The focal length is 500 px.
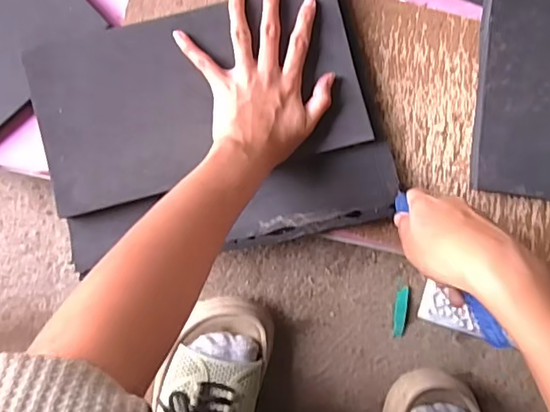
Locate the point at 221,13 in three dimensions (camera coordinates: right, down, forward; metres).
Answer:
(-0.048, -0.172, 0.424)

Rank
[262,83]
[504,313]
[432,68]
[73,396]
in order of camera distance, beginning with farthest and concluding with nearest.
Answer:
1. [432,68]
2. [262,83]
3. [504,313]
4. [73,396]

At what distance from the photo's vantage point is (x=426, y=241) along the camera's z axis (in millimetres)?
340

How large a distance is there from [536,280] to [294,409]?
1.166 feet

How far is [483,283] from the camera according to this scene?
30.3cm

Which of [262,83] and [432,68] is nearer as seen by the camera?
[262,83]

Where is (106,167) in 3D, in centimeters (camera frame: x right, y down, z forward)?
(-14.9, -3.7, 44.4)

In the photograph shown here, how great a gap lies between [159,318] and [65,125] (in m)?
0.25

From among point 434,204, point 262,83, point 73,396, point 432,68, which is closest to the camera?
point 73,396

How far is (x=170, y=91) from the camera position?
43.2 cm

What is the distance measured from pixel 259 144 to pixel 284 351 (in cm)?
26.5

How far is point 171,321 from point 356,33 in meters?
0.32

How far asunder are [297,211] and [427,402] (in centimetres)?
23.1

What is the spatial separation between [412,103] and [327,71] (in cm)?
9.2

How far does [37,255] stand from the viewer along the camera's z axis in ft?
1.82

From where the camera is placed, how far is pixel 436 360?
22.40 inches

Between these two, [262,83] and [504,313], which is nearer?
[504,313]

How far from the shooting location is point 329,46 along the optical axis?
43.4 centimetres

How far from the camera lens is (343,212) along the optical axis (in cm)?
45.7

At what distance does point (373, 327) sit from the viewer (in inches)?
22.41

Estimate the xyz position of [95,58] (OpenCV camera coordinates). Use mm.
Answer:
(-161, -133, 431)

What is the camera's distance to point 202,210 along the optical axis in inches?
12.19

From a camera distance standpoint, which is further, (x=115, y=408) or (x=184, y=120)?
(x=184, y=120)
